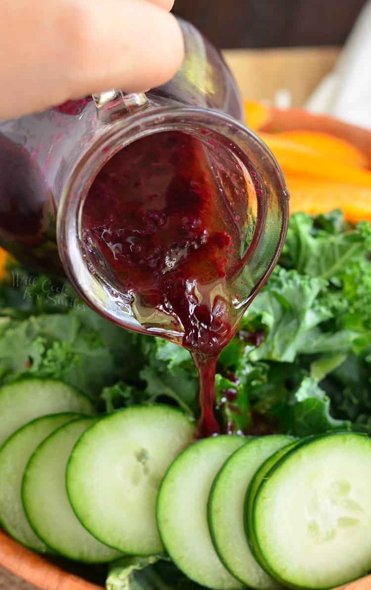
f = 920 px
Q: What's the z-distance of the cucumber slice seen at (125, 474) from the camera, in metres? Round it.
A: It's roughly 0.30 metres from the lens.
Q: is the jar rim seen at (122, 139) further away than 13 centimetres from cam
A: yes
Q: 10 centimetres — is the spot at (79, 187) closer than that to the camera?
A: no
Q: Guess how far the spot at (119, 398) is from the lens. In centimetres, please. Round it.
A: It's 33 centimetres away.
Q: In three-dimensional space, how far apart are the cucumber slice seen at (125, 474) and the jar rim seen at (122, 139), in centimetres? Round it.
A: Looks like 12 centimetres.
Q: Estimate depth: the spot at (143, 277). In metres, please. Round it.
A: It's about 0.27 metres away.
